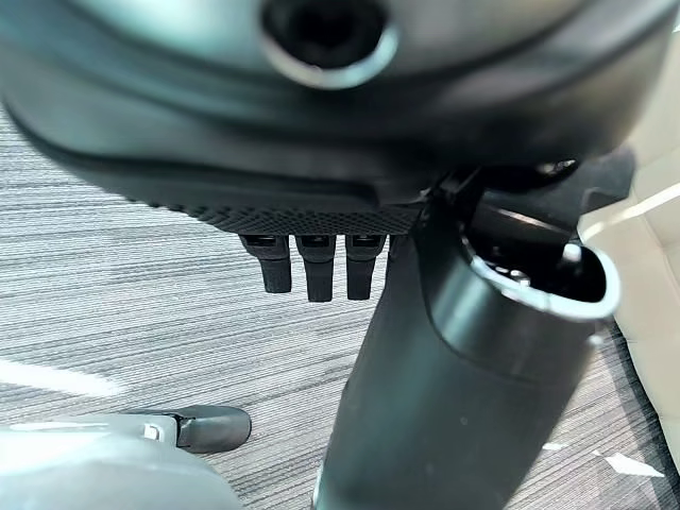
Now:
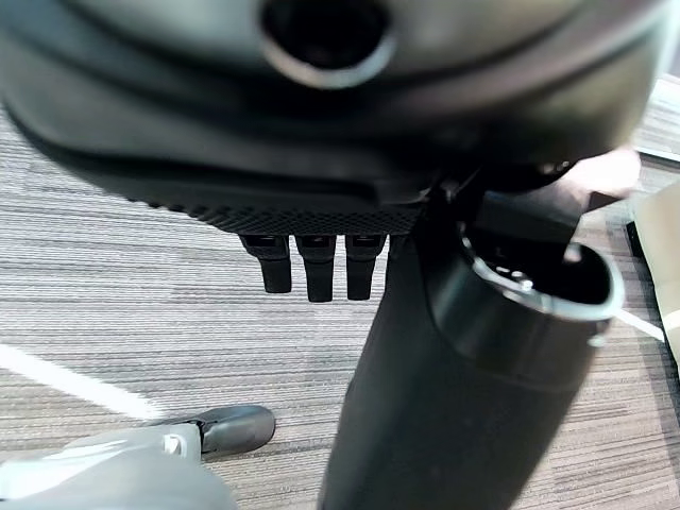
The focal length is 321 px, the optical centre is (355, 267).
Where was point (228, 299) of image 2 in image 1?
[171, 269]
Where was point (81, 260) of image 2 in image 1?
[4, 255]
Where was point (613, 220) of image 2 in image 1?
hidden
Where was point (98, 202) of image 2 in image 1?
[10, 194]
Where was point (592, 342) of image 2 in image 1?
on the gripper
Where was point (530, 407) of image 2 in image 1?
on the gripper
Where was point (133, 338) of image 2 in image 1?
[77, 323]
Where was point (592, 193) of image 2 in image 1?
on the gripper
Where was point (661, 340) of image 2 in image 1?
hidden
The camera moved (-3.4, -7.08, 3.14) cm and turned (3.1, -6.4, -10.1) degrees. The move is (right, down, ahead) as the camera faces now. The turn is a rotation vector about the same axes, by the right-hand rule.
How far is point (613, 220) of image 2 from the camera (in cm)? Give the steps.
In image 1: hidden, so can't triangulate
Depth by eye ~ 79.6 cm
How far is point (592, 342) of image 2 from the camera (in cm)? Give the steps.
In image 1: it moves with the camera, so can't triangulate
Depth by eye ~ 5.8 cm
